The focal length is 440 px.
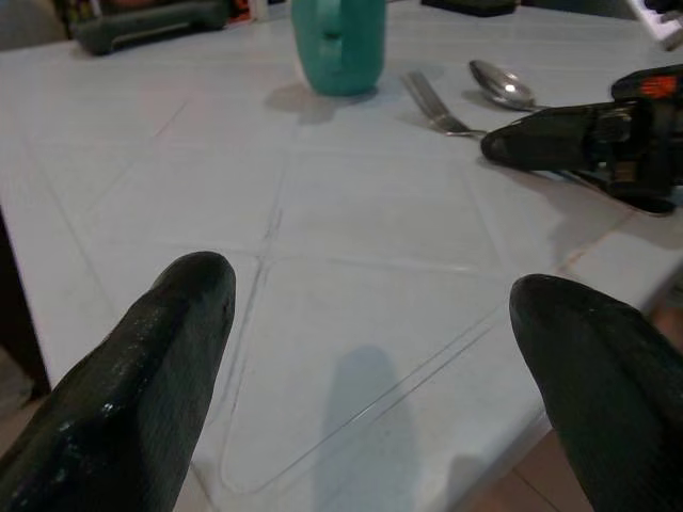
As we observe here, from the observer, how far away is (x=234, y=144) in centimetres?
31.9

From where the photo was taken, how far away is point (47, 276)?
8.42 inches

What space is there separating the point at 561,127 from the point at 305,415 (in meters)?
0.194

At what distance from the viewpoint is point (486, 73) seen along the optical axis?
35.1cm

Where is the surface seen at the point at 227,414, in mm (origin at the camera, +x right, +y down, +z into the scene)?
(-40, 53, 149)

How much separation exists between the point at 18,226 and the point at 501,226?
0.886 feet

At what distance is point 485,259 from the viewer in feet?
0.670

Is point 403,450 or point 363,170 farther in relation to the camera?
point 363,170

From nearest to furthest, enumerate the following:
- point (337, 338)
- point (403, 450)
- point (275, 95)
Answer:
point (403, 450) → point (337, 338) → point (275, 95)

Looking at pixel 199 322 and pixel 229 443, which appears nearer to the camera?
pixel 199 322

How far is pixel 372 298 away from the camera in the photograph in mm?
189

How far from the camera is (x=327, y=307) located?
185 millimetres

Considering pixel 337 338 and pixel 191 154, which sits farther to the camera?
pixel 191 154

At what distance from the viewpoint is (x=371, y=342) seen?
0.556 ft

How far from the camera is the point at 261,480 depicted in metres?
0.131

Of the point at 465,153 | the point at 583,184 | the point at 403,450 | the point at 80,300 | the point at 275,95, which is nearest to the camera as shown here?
the point at 403,450

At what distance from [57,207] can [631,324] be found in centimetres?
29.9

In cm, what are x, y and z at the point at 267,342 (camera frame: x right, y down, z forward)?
(-3.1, 3.4, 17.2)

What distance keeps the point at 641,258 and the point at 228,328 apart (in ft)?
0.614

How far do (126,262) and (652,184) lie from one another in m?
0.259

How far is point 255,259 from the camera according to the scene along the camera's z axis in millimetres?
214

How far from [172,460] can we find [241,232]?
17.2cm

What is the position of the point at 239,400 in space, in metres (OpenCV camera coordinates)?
(-0.037, 0.050, 0.153)
